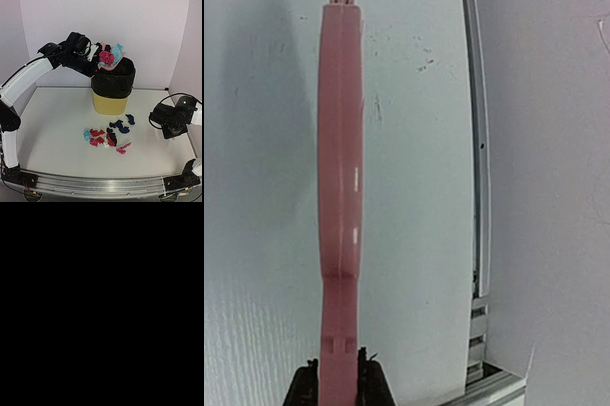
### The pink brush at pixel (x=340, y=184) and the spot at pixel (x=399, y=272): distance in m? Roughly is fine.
Around 0.23 m

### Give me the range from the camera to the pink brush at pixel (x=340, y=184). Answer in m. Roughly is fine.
Around 0.09 m

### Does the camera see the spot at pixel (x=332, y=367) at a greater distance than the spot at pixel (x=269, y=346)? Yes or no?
No

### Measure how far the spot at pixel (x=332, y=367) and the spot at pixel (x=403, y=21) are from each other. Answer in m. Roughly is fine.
Around 0.28 m

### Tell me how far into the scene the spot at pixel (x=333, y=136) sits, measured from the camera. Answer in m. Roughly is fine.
Around 0.09 m

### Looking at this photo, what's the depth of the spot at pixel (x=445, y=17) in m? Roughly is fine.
Around 0.33 m

